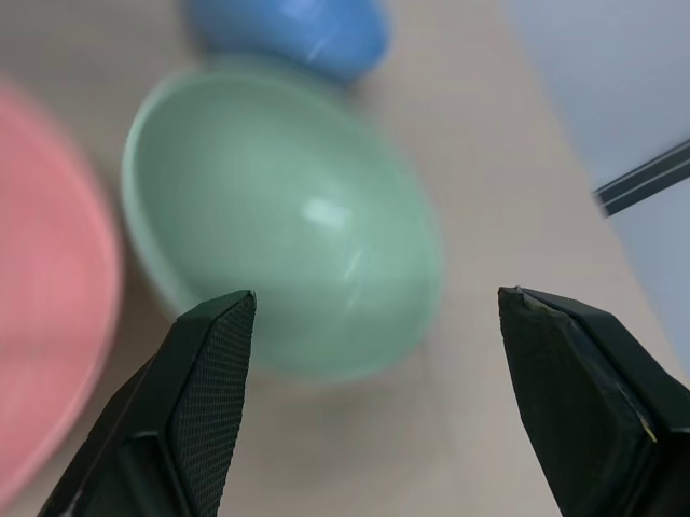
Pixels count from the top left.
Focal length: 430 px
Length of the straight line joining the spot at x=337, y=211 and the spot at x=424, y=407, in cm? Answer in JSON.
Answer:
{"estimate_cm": 12.0}
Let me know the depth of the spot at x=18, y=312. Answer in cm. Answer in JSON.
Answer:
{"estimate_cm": 15.0}
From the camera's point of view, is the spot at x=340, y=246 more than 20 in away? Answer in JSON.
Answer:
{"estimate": false}
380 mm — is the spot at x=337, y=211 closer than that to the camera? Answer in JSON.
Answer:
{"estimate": true}
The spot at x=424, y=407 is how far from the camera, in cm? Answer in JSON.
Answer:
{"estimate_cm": 23.7}
